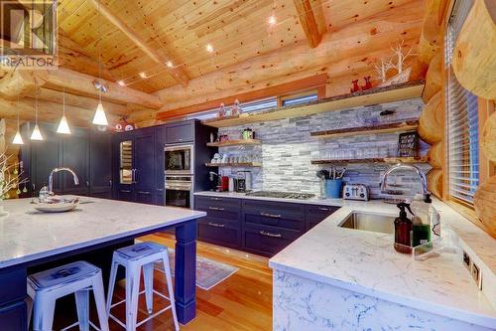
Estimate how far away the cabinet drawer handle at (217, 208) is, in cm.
345.4
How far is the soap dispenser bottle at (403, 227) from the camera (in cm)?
104.0
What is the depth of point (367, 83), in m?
2.54
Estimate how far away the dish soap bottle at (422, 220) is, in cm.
117.0
